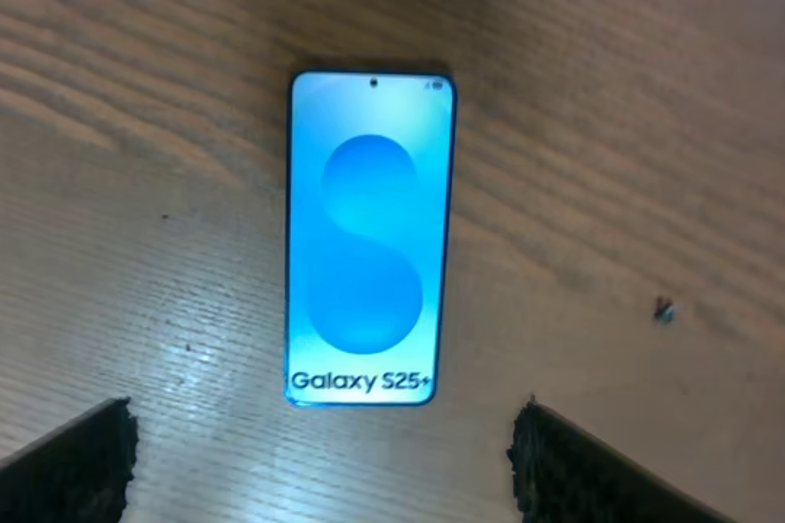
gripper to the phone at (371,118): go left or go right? Right!
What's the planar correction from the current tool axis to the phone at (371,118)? Shift 2.0 centimetres right and 3.7 centimetres up.
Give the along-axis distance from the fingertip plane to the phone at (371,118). I'd say 14.5 centimetres.
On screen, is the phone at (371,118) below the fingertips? No.
